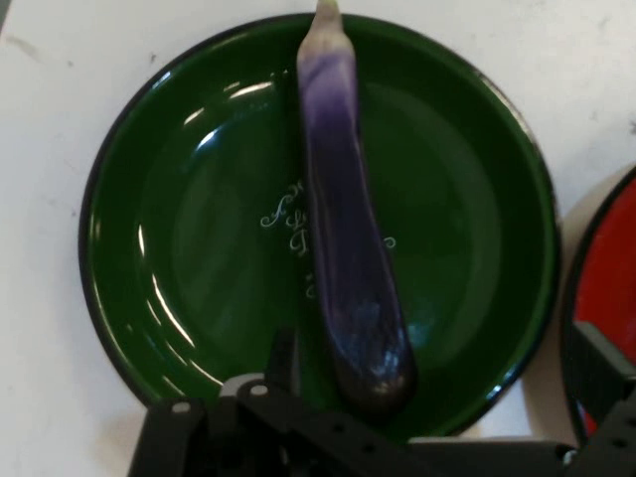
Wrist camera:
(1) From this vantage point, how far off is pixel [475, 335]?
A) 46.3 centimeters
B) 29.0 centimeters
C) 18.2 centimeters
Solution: B
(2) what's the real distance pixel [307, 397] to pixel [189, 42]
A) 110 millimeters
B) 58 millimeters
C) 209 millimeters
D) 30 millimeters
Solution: C
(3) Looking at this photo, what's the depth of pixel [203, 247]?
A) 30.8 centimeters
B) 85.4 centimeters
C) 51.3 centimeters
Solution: A
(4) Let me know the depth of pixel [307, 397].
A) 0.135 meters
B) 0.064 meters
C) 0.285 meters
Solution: C
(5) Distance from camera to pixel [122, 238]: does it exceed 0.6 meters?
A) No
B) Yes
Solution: A
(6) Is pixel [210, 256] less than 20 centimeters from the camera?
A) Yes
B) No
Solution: B
